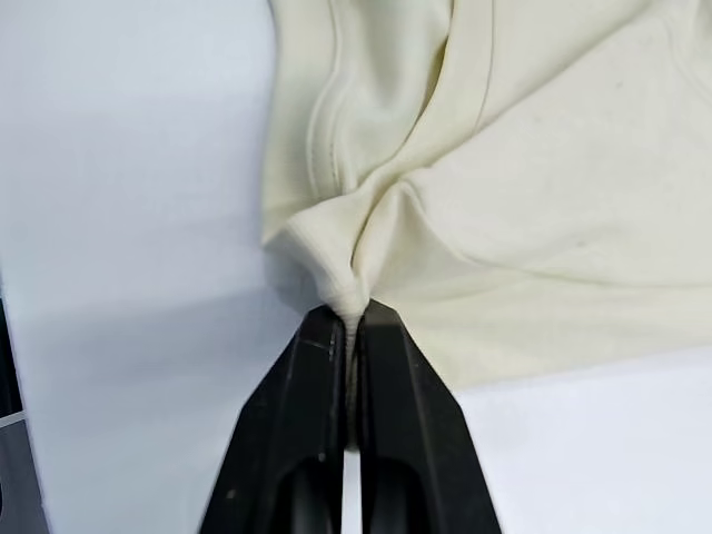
(1) Say whether pixel column 386, row 314 is located less than 7 inches from the camera that shot this.
Solution: yes
(2) Which has the larger depth value, pixel column 337, row 219 or pixel column 495, row 53?
Solution: Pixel column 495, row 53, I'd say.
(3) Estimate the distance between the camera and pixel column 543, row 194.
Solution: I'd say 4.5 inches.
(4) Checking: how far is pixel column 283, row 155 from my camera right now?
Solution: Looks like 3.8 inches.
(5) i need the depth for pixel column 528, row 231
Solution: Estimated at 4.4 inches.
